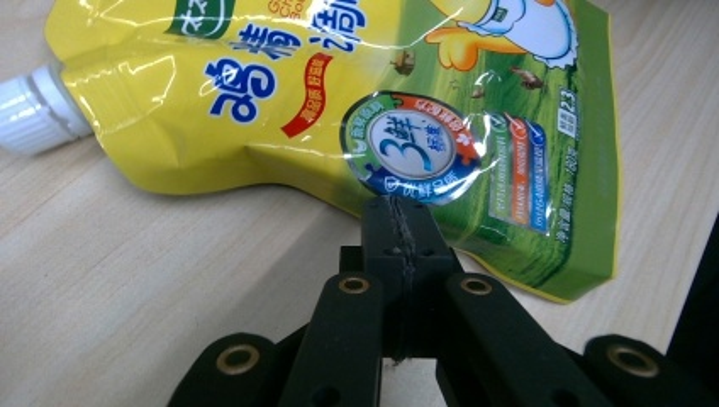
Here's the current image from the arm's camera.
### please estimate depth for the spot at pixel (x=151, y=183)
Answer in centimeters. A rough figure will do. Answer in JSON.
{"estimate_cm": 11}

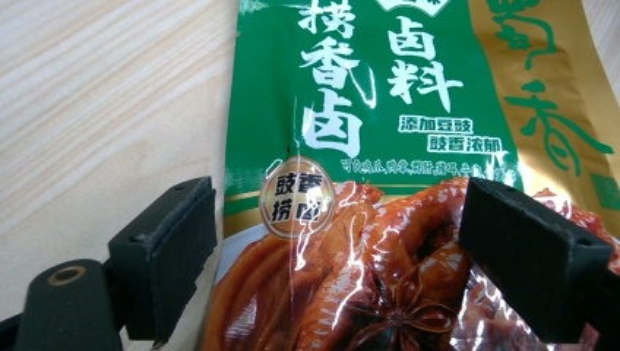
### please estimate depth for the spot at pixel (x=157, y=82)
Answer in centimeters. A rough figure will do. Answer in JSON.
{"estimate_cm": 12}

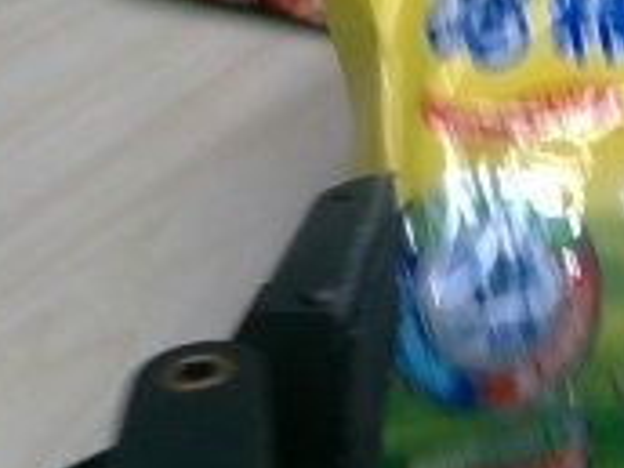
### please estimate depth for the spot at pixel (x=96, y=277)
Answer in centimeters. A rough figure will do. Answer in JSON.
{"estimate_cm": 23}

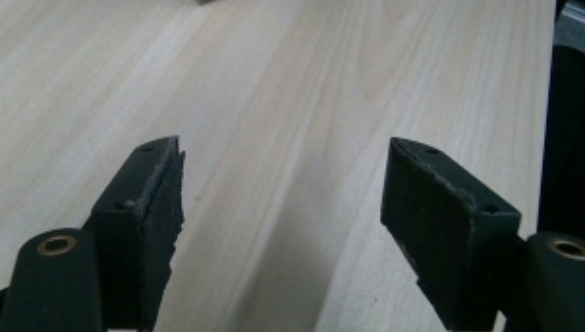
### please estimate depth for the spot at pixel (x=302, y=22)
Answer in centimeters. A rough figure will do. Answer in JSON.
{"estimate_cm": 16}

